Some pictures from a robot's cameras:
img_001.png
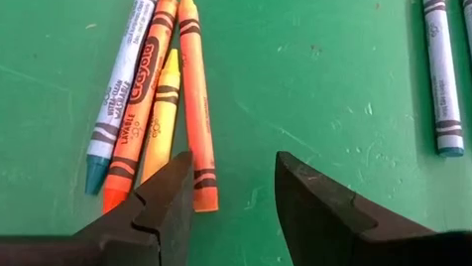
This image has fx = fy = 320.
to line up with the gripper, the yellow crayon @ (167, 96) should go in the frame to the right.
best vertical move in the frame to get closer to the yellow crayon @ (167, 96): up
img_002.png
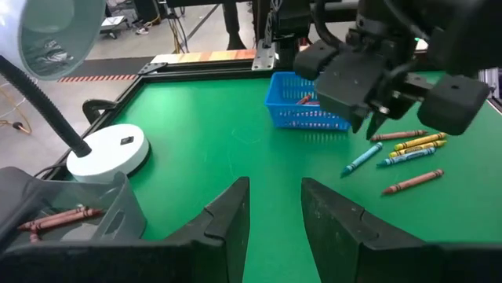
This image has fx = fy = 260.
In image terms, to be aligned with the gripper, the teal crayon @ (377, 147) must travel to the left.
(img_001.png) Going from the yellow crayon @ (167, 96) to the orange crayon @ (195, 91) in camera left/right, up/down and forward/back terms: 1.0cm to the right, 0.2cm up and 0.4cm forward.
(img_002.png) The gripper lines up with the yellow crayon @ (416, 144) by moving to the right.
